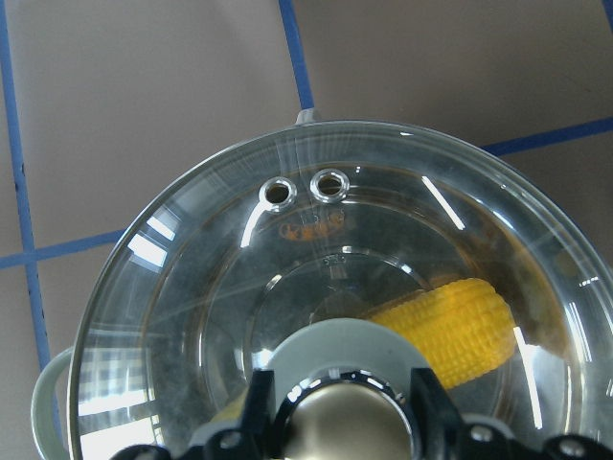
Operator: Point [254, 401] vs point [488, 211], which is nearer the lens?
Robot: point [254, 401]
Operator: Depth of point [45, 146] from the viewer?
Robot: 36.2 centimeters
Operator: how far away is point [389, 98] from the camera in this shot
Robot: 33.8 centimeters
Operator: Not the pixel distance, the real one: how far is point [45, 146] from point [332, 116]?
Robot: 23.6 centimeters
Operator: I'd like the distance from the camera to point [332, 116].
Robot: 34.1 centimeters
